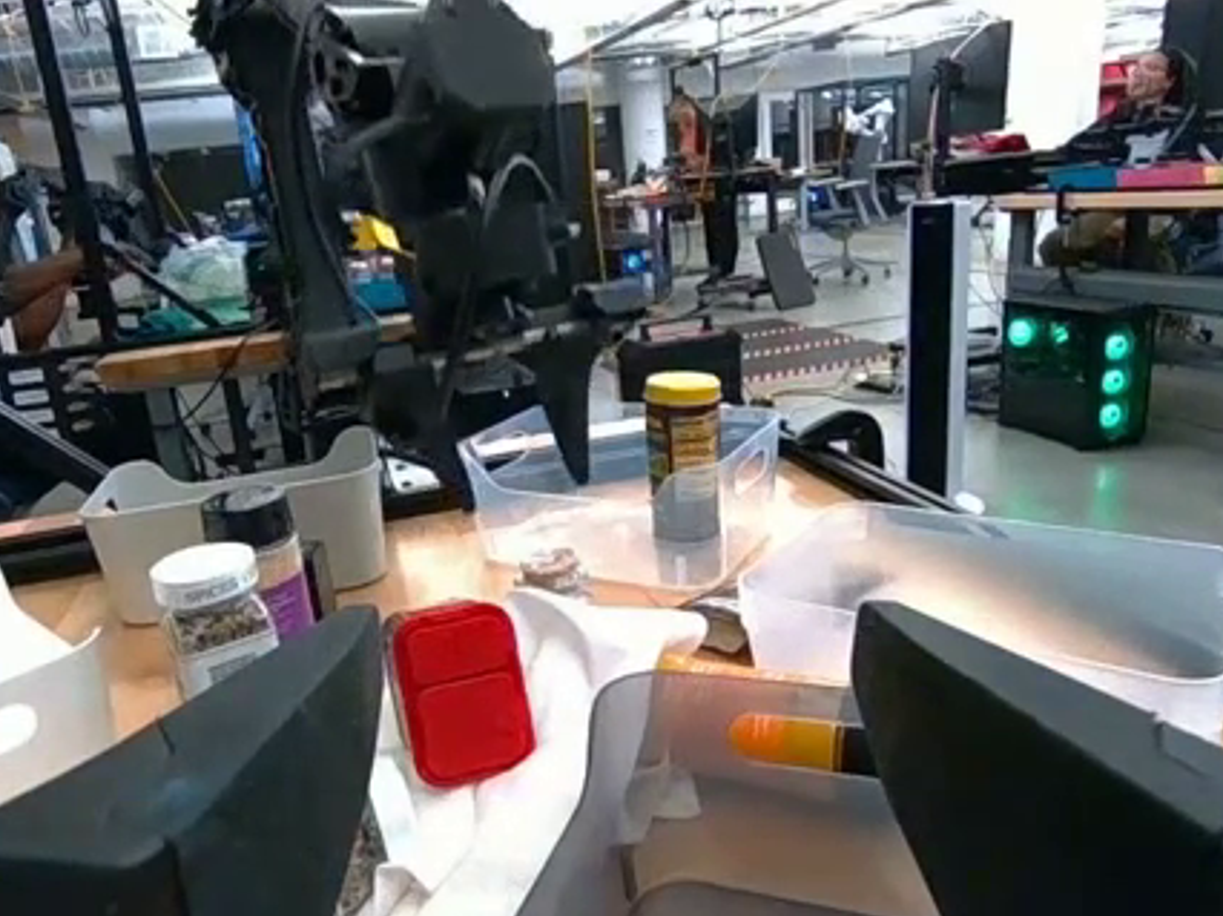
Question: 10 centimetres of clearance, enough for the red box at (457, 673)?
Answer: Yes.

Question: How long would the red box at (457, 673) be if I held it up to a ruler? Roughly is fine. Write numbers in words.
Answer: Seven centimetres.

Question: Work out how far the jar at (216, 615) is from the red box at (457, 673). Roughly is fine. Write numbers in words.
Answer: Eleven centimetres.

